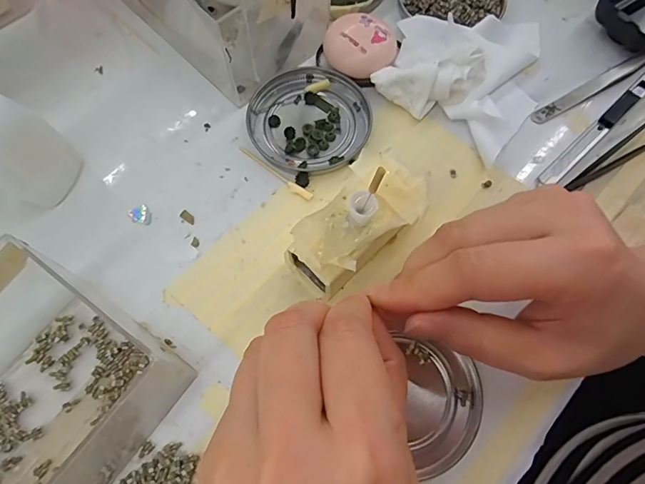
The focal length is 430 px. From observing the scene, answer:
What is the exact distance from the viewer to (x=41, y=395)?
0.219m

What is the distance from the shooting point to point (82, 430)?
0.214 m

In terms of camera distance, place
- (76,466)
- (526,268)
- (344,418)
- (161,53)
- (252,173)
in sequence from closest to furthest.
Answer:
(344,418) → (526,268) → (76,466) → (252,173) → (161,53)

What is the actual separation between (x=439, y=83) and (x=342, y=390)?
21.8 cm

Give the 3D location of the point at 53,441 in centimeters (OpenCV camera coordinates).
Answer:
(-13.4, 10.0, 21.3)

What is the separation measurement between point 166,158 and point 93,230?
6.2 cm

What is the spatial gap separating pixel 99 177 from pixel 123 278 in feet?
0.229

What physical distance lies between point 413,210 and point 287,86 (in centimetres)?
13.6

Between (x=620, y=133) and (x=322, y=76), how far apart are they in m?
0.201

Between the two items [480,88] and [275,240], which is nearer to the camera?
[275,240]

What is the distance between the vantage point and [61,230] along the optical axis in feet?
0.829

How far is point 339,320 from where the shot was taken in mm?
141

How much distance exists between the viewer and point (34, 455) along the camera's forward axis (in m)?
0.211

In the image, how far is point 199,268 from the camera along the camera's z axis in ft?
0.815

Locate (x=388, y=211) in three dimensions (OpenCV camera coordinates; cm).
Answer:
(3.5, -1.6, 22.6)

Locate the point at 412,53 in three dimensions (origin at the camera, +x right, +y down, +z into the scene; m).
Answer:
(0.061, -0.127, 0.288)

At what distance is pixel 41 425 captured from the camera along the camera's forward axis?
0.214 metres

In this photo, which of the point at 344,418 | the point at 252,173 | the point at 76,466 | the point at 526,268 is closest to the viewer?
the point at 344,418

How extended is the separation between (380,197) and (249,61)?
4.83 inches

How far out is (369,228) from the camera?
223 millimetres

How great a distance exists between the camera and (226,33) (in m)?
0.248

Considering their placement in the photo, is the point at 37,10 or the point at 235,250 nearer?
the point at 235,250

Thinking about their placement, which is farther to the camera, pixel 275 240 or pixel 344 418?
pixel 275 240
